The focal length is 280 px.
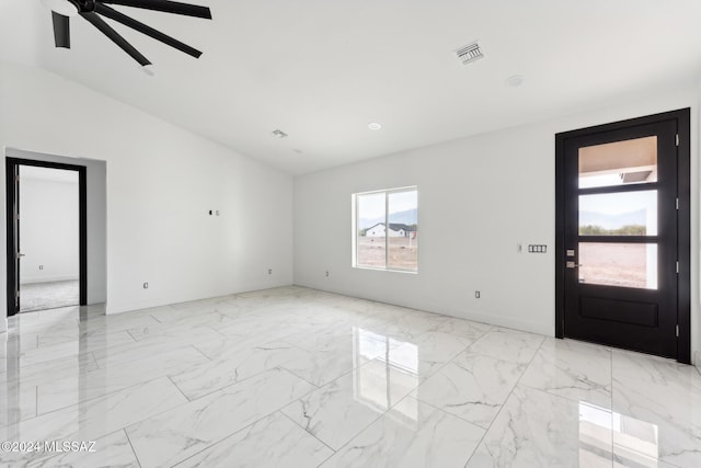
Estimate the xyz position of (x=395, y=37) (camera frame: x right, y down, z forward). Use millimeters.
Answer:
(434, -1874, 2688)

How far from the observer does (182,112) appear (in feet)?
15.8

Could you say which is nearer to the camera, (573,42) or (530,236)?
(573,42)

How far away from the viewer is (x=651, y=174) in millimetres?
3127

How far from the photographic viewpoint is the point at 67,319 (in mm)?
4348

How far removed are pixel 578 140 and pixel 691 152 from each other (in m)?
0.96

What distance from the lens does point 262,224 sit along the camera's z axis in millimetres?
6770

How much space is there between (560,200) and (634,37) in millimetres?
1743

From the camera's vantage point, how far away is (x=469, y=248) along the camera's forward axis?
4.33m

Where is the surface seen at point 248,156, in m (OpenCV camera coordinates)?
(-2.35, -1.78, 6.44)

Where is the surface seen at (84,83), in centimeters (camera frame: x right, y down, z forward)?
(-410, -232, 434)

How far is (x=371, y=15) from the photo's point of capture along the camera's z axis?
8.23 ft

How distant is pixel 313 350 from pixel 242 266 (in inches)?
151

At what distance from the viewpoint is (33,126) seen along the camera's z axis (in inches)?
161

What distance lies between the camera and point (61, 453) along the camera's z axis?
5.53 ft

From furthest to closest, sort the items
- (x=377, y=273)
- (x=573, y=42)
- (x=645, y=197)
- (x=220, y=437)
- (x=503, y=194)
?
(x=377, y=273) > (x=503, y=194) > (x=645, y=197) > (x=573, y=42) > (x=220, y=437)

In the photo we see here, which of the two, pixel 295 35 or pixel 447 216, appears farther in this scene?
pixel 447 216

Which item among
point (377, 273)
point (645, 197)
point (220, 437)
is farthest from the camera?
point (377, 273)

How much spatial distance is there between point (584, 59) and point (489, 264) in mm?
2572

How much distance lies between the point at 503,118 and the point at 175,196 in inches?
224

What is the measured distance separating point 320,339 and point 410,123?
329 cm

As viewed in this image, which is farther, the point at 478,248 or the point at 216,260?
the point at 216,260

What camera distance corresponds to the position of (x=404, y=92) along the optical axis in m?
3.49
